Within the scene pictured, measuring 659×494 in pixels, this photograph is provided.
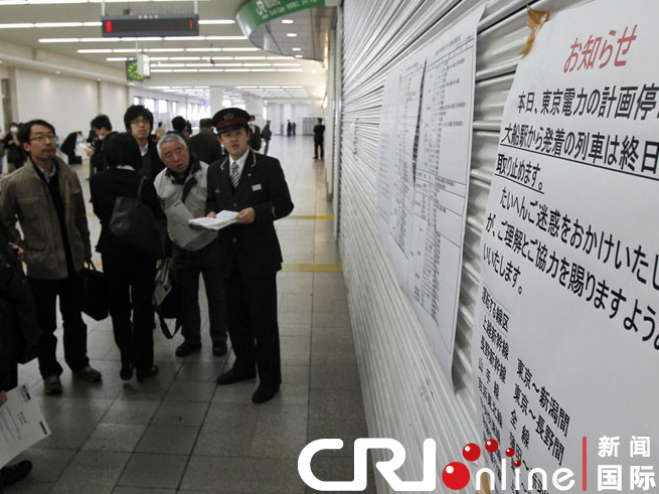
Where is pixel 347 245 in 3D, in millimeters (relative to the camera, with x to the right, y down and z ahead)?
(174, -10, 5366)

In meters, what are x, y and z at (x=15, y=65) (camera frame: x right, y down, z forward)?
(-11.48, -6.62, 19.05)

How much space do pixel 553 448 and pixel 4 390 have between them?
210 centimetres

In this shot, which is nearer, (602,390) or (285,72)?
(602,390)

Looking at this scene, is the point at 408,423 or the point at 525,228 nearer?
the point at 525,228

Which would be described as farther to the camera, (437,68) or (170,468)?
(170,468)

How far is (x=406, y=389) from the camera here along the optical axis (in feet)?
6.45

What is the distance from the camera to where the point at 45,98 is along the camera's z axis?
21.3 meters

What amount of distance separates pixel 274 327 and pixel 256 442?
73cm

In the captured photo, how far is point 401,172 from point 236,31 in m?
15.2

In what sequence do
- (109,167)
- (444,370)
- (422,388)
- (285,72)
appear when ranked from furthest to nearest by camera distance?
(285,72) → (109,167) → (422,388) → (444,370)

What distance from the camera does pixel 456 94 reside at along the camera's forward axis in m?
1.27

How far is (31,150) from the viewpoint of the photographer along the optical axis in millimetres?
3258

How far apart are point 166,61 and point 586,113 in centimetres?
2400

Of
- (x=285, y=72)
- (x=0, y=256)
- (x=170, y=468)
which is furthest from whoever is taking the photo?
(x=285, y=72)

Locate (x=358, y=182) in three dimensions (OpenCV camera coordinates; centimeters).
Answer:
(22, -49, 411)

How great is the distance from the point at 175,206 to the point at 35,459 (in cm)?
182

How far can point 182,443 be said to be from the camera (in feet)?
10.0

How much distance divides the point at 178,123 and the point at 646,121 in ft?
25.0

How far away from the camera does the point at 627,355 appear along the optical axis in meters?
0.54

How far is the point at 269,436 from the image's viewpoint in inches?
124

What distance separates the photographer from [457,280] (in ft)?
4.02

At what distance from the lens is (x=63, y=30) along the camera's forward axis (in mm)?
15655
